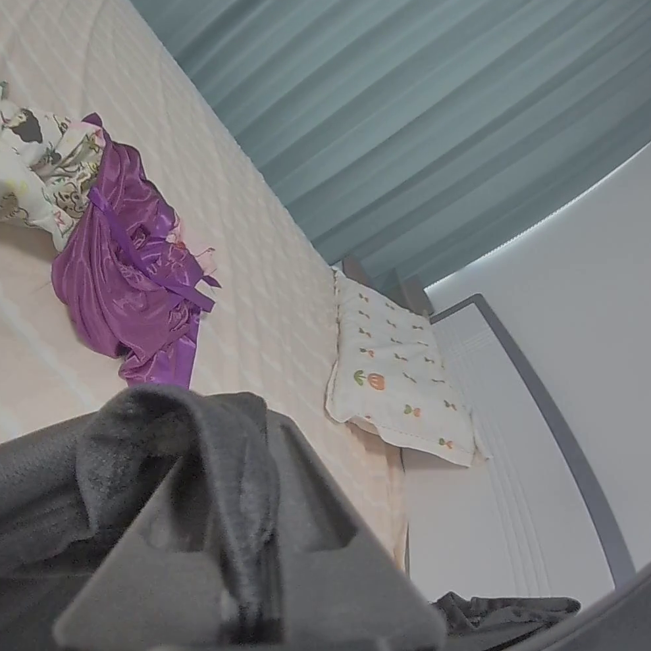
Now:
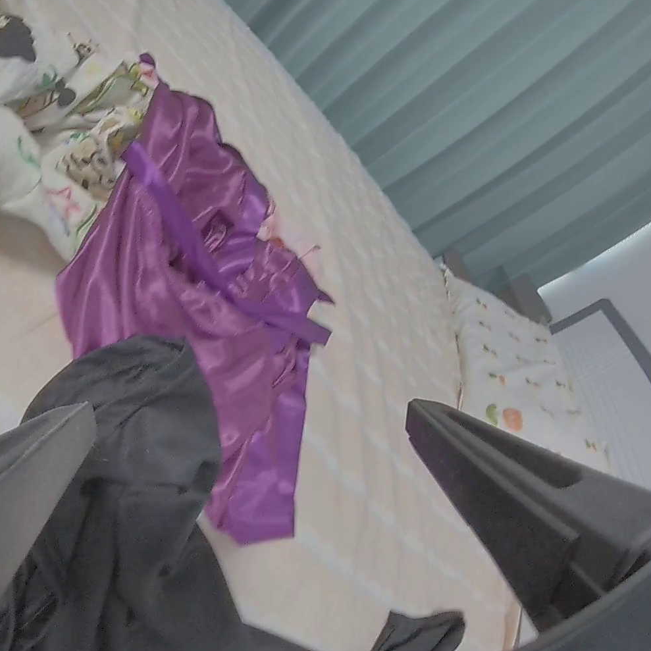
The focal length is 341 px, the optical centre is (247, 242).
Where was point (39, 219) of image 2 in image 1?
[50, 229]
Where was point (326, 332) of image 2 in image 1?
[211, 303]
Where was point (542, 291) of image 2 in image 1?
[428, 290]
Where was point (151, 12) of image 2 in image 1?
[96, 61]
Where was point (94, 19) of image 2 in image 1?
[54, 75]
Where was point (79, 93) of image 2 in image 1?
[63, 156]
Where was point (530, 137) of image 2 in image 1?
[417, 160]
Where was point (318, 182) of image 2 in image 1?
[221, 200]
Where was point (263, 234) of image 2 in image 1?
[170, 239]
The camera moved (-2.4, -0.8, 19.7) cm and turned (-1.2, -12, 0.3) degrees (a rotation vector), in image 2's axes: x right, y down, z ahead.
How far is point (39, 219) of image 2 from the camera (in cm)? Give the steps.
In image 1: (50, 229)
Lens distortion: too large to triangulate
Depth ≈ 16.3 cm
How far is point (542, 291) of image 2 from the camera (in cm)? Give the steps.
In image 1: (428, 290)
Lens distortion: too large to triangulate
Depth ≈ 111.9 cm
